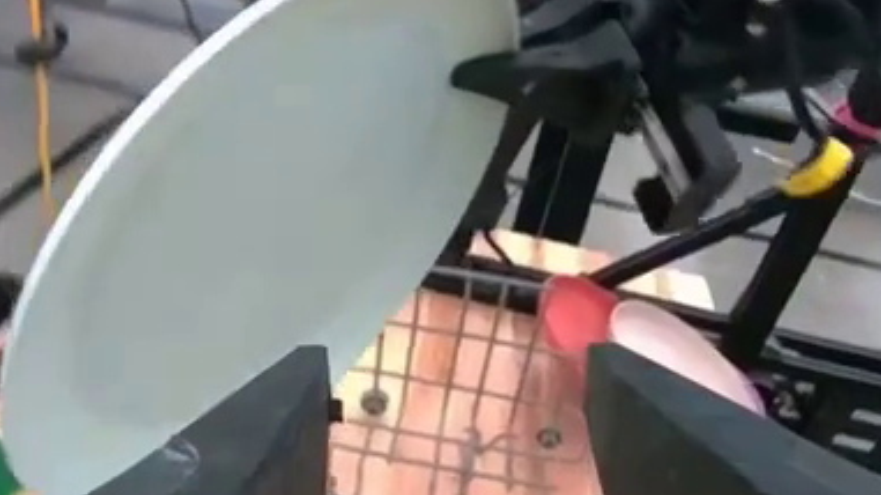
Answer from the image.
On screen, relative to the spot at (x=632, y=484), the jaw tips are higher.
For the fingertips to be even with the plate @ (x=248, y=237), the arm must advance 6.5 inches.
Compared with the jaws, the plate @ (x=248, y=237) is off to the left.
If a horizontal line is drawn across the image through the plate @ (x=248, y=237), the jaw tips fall below it.
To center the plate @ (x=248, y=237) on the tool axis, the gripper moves 2.5 inches left and 1.3 inches down.
